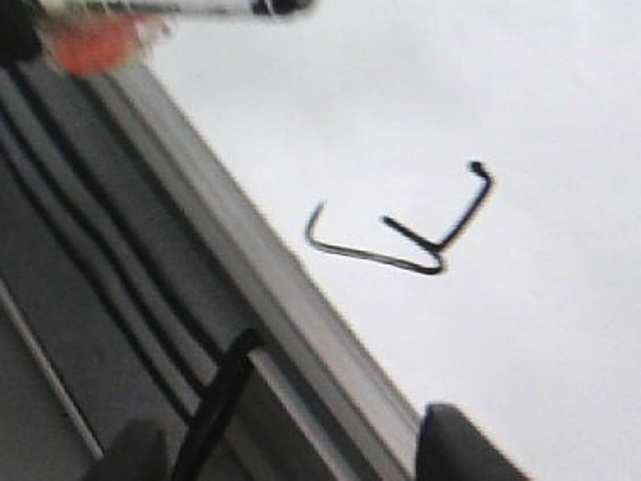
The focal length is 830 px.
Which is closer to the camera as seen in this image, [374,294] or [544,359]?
[544,359]

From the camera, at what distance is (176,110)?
0.394 m

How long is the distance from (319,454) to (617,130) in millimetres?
243

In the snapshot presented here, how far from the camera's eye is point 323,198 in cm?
35.5

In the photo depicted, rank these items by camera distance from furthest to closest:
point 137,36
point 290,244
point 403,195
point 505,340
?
point 290,244 > point 403,195 > point 505,340 > point 137,36

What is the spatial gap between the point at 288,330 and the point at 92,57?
0.183m

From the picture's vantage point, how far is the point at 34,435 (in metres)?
1.112

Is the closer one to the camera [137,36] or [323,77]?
[137,36]

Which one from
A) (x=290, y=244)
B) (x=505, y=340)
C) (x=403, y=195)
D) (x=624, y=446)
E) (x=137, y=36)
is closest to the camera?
(x=137, y=36)

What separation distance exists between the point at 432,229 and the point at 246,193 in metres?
0.090

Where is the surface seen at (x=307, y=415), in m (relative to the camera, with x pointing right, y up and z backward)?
(-0.007, -0.095, -0.452)

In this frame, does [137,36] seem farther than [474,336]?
No

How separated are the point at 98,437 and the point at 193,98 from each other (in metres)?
0.389

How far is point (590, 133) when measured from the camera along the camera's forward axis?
30.1 centimetres

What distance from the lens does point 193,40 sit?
390 mm

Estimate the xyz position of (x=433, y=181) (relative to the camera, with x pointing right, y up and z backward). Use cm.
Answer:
(4.5, 2.3, -33.1)

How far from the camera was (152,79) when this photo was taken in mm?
401

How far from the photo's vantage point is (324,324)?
35.1cm

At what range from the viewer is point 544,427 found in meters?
0.306

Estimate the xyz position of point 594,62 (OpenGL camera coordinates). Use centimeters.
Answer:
(9.7, 6.3, -30.1)

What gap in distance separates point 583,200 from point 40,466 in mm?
965

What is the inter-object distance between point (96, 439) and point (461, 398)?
1.486 feet

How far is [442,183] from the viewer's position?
0.329 meters
